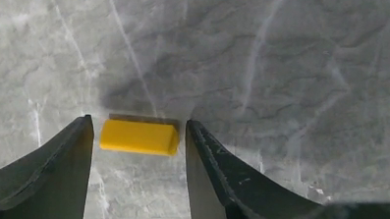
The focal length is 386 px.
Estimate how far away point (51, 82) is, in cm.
16.5
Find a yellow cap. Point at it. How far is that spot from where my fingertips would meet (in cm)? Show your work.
Where the fingertips would meet: at (139, 127), depth ≈ 14.9 cm
Yellow cap: at (139, 136), depth ≈ 15.3 cm
Ahead = object depth - fingertip depth = 15.3 - 14.9 = 0.4 cm
Right of the fingertips ≈ 0.0 cm
Down from the fingertips ≈ 0.4 cm
Total distance = √(ahead² + right² + down²) = √(0.4² + 0.0² + 0.4²) = 0.6 cm
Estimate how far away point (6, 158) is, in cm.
20.3
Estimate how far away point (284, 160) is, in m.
0.146
